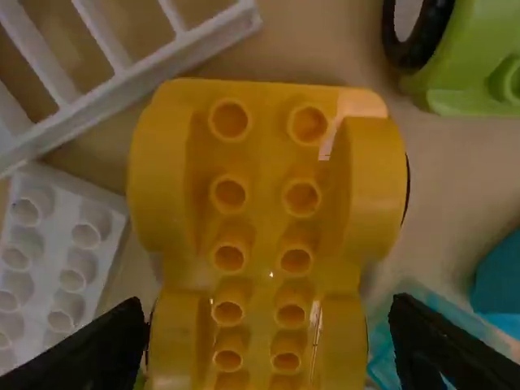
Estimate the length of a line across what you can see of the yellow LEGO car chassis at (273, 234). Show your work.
True span ~ 5.7 cm
Opposite edges: (137, 234), (397, 234)
Apparent span = 397 - 137 = 260 px
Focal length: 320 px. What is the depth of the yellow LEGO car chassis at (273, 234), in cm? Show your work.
Distance from the camera = focal length * true span / apparent span = 320 * 5.7 / 260 = 7.0 cm
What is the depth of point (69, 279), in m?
0.103
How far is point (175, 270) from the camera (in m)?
0.079
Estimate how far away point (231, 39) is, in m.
0.082
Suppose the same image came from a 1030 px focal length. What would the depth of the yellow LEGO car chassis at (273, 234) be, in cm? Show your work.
Distance from the camera = focal length * true span / apparent span = 1030 * 5.7 / 260 = 22.6 cm
